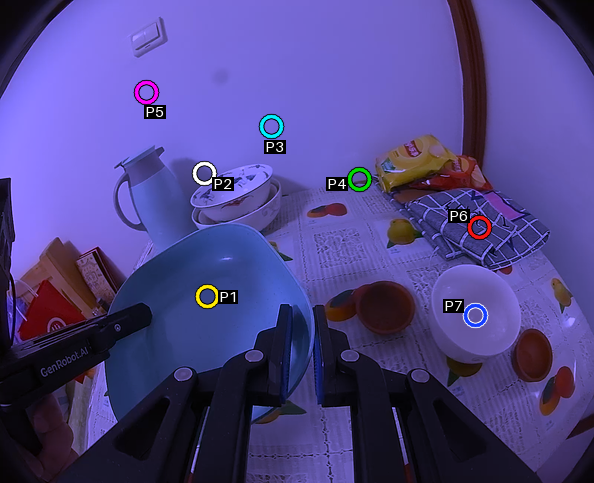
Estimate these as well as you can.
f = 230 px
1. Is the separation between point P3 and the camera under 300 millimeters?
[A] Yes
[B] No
[B] No
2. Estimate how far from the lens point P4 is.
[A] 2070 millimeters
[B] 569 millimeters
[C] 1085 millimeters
[B] 569 millimeters
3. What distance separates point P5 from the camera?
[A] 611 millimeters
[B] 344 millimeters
[B] 344 millimeters
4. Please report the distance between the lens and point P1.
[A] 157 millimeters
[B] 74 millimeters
[A] 157 millimeters
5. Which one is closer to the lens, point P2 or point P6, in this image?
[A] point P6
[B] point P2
[A] point P6
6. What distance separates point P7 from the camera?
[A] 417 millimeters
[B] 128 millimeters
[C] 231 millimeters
[C] 231 millimeters
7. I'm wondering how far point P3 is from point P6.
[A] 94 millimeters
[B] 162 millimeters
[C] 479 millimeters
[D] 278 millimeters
[C] 479 millimeters
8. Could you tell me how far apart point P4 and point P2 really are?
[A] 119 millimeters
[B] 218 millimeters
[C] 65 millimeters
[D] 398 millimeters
[D] 398 millimeters
